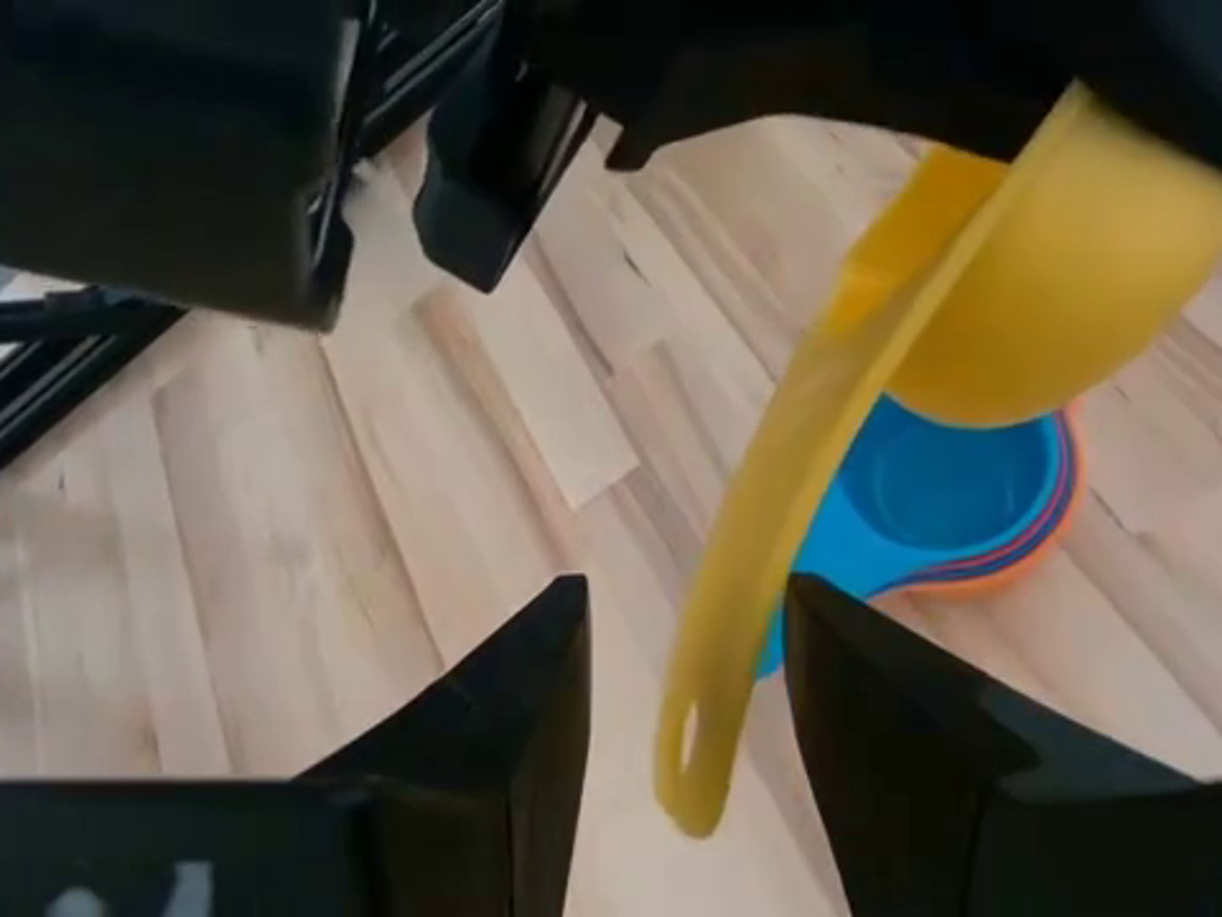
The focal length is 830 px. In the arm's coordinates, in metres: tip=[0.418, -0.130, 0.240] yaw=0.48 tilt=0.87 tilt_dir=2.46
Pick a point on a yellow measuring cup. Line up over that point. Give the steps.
Yellow measuring cup: pixel (1027, 263)
Where the gripper would land: (918, 750)
Gap right in the picture ≈ 0.047 m
Gap up in the picture ≈ 0.039 m
Picture right, in the arm's axes = (cos(yaw), sin(yaw)) = (cos(0.48), sin(0.48)) = (0.887, 0.462)
Picture up, in the arm's axes = (-sin(yaw), cos(yaw)) = (-0.462, 0.887)
Move = gap right × picture right + gap up × picture up = 0.047 × (0.887, 0.462) + 0.039 × (-0.462, 0.887) = (0.024, 0.056) m
Target = tip + move = (0.418, -0.130) + (0.024, 0.056) = (0.442, -0.074) m
Distance to move = √(0.024² + 0.056²) = 0.061 m
Already lined up (within 0.02 m)? 0.061 ≥ 0.02, so no
